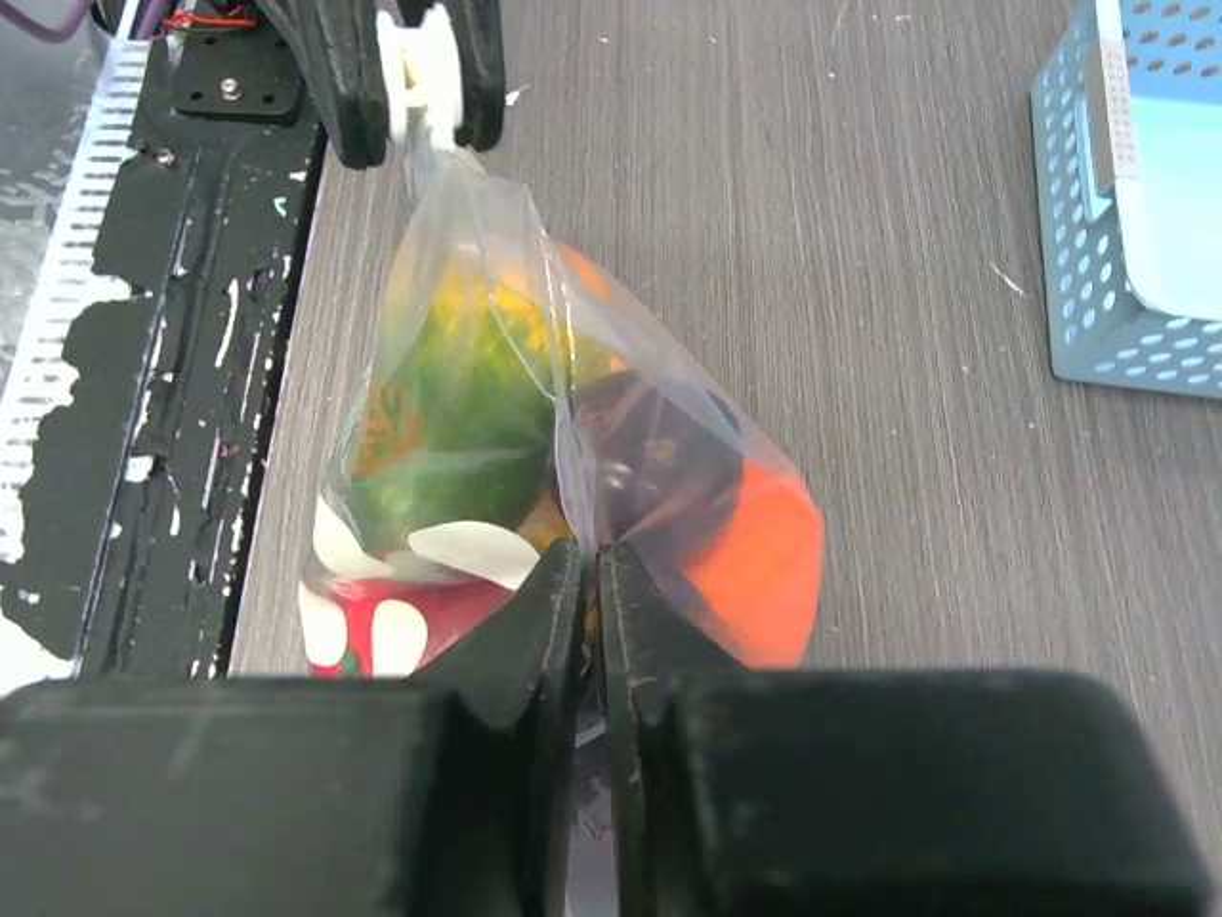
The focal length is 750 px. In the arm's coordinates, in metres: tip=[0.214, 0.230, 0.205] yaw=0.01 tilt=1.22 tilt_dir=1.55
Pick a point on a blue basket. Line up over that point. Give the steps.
Blue basket: at (1127, 100)
Going straight down, the gripper lands at: (565, 656)
Error right in the image: about 0.244 m
Error up in the image: about 0.231 m
Image right, in the arm's axes = (cos(yaw), sin(yaw)) = (cos(0.01), sin(0.01)) = (1.000, 0.010)
Image up, in the arm's axes = (-sin(yaw), cos(yaw)) = (-0.010, 1.000)
Move = error right * image right + error up * image up = 0.244 * (1.000, 0.010) + 0.231 * (-0.010, 1.000) = (0.242, 0.233) m
New position = tip + move = (0.214, 0.230) + (0.242, 0.233) = (0.456, 0.463) m
Length of the move = sqrt(0.242^2 + 0.233^2) = 0.336 m
Lined up before the move (within 0.02 m)? 0.336 >= 0.02, so no
